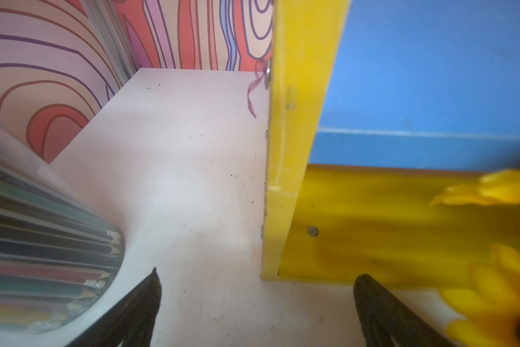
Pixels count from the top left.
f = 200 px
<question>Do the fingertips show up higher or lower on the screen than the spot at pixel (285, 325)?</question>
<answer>higher</answer>
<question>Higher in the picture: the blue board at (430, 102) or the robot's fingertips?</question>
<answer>the blue board at (430, 102)</answer>
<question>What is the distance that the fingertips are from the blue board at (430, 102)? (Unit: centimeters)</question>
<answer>9.4</answer>
